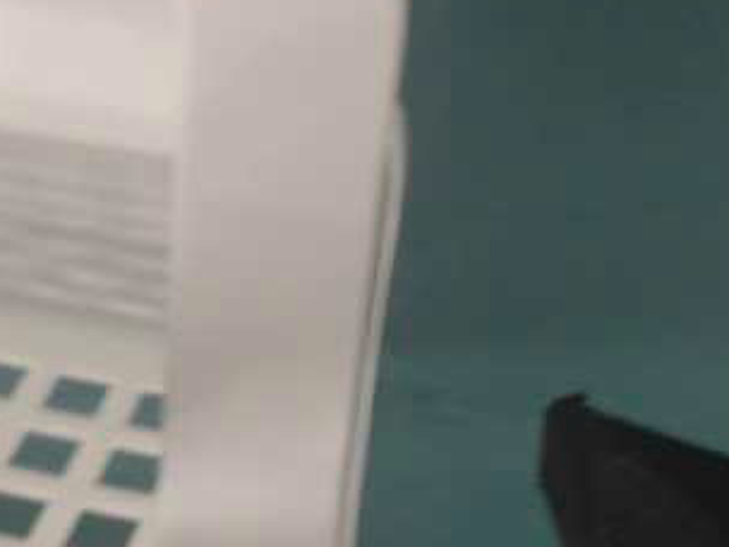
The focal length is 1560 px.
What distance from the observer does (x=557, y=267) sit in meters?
0.259

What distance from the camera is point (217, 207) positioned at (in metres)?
0.126

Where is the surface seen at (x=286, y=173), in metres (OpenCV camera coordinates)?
(-0.006, -0.008, 0.124)

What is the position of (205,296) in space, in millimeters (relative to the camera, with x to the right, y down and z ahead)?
(-13, 2, 130)

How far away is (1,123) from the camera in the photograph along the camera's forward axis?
266 mm

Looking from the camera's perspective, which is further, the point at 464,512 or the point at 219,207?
the point at 464,512

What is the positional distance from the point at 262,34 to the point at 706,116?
137 millimetres

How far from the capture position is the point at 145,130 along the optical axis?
262 mm

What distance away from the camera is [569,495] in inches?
5.90

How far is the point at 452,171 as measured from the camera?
25.5 centimetres

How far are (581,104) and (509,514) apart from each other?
0.079m

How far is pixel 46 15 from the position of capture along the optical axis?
0.838 feet

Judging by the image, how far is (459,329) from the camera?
0.877ft

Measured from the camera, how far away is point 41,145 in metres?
0.266

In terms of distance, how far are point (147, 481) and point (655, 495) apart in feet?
0.558

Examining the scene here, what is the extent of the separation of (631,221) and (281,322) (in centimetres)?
13.2

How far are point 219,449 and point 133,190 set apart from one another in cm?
13.5

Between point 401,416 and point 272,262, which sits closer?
point 272,262

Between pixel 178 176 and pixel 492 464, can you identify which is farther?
pixel 492 464

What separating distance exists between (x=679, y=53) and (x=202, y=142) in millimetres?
132

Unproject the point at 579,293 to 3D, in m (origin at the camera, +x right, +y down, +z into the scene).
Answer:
(0.035, 0.004, 0.260)
